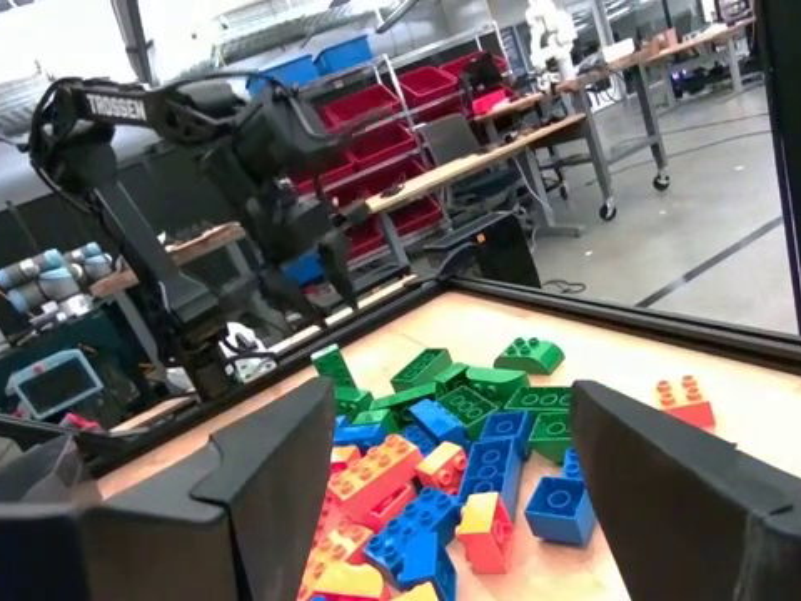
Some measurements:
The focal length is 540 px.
**Hey, quick one: is the green block at pixel <533, 356> or the orange block at pixel <441, 469> closer to the gripper's fingertips?**
the orange block

**With the blue block at pixel <559, 511> as the destination, does the green block at pixel <533, 356> travel closer to the camera or farther from the camera?**
closer

**Compared with the gripper, is the blue block at pixel <559, 511> farther left? Reply YES or NO.**
NO

**I need the gripper to get away from the blue block at pixel <559, 511>. In the image, should it go down or up?**
up

